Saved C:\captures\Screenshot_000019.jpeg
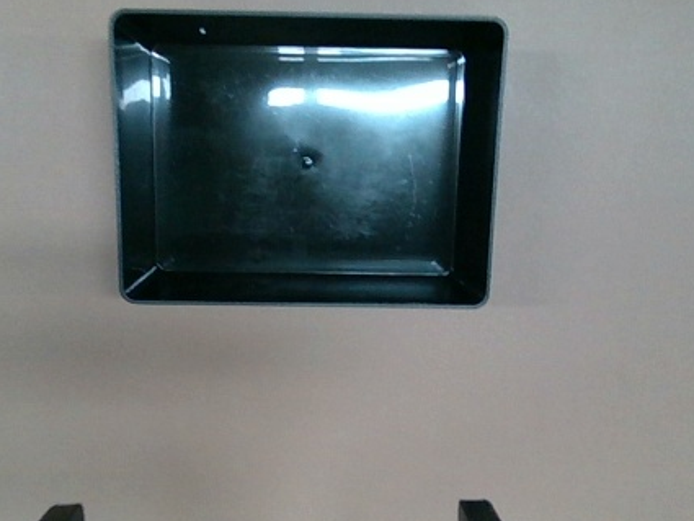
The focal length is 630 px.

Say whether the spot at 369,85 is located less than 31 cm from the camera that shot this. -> Nope.
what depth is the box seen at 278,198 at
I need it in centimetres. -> 63.1 cm.
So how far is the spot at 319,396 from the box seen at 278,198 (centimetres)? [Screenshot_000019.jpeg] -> 21.3 cm.
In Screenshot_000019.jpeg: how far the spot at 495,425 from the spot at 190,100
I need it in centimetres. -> 46.3 cm.
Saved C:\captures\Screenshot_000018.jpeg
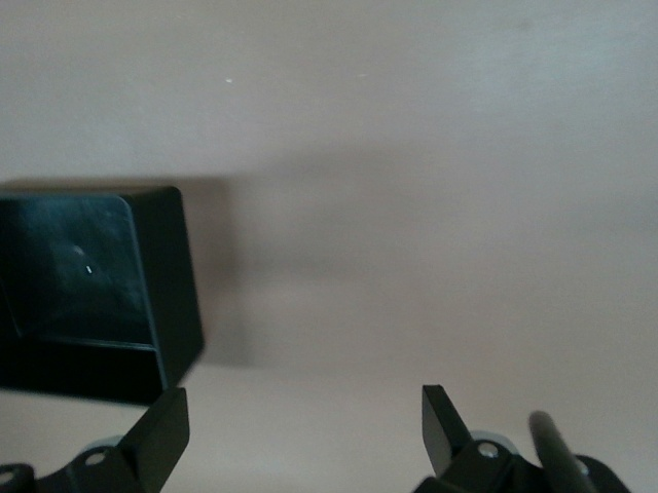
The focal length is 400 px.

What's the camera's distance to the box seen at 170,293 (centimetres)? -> 42.7 cm.
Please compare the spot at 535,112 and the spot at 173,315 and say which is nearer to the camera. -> The spot at 535,112.
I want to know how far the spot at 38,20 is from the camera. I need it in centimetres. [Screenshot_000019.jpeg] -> 59.0 cm.
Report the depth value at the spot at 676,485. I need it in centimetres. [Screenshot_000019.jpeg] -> 70.9 cm.
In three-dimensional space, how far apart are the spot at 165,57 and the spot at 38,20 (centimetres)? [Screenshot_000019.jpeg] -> 12.5 cm.
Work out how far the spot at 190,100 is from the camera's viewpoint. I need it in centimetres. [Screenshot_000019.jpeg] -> 61.0 cm.
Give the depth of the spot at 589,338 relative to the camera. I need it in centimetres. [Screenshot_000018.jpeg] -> 42.1 cm.
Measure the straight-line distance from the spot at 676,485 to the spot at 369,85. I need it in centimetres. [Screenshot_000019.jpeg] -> 55.0 cm.
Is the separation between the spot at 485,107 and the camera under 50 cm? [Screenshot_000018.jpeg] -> Yep.
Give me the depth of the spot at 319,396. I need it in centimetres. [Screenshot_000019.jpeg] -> 67.0 cm.
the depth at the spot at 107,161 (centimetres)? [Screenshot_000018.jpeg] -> 46.2 cm.
